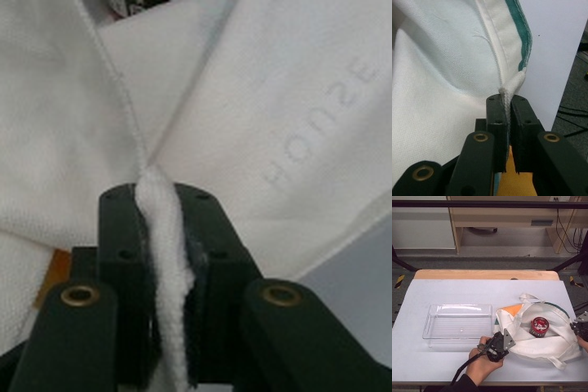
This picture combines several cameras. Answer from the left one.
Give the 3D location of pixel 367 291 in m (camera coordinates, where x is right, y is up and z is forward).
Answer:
(0.050, -0.029, 0.148)

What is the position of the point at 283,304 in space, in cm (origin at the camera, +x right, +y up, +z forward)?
(1.3, -1.6, 7.2)

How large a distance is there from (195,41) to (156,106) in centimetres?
2.7

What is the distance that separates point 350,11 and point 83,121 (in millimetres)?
92

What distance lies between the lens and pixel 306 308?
0.235ft

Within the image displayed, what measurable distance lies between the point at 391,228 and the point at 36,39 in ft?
0.396

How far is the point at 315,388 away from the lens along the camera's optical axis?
0.057m

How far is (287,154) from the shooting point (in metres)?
0.125

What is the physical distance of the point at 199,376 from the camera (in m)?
0.081

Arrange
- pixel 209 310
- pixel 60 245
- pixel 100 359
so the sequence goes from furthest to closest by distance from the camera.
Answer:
pixel 60 245 > pixel 209 310 > pixel 100 359

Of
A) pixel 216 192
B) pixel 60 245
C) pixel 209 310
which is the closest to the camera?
pixel 209 310

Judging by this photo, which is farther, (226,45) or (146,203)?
(226,45)

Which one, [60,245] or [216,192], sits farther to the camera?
[216,192]

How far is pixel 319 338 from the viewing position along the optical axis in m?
0.065

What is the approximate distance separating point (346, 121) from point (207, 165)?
0.038 meters

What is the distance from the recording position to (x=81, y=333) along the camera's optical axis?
0.061 metres

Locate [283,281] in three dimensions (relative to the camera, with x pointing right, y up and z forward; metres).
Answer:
(0.014, -0.014, 0.078)

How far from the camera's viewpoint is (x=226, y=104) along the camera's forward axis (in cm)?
13.0

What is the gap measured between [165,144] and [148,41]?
0.046 meters

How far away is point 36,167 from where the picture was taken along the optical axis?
0.104 meters

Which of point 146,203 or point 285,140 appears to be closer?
point 146,203

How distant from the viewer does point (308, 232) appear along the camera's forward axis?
118 millimetres

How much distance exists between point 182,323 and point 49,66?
0.066 meters
